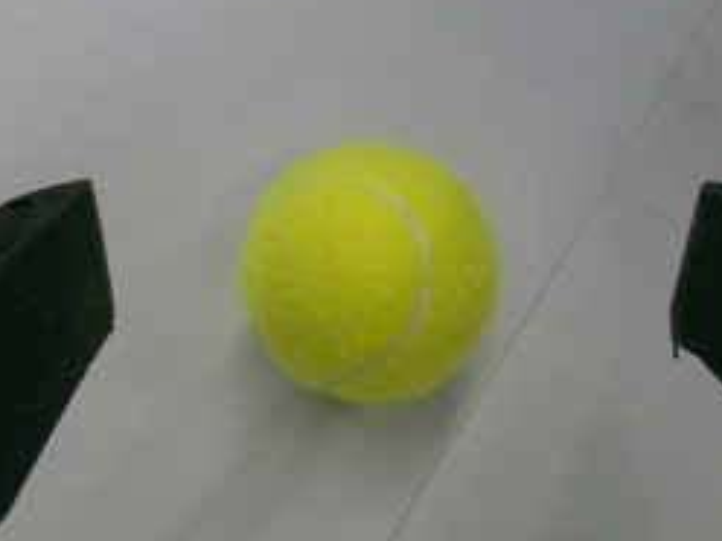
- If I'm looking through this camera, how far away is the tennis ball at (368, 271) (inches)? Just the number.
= 5.3
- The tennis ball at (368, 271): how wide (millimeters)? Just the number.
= 62
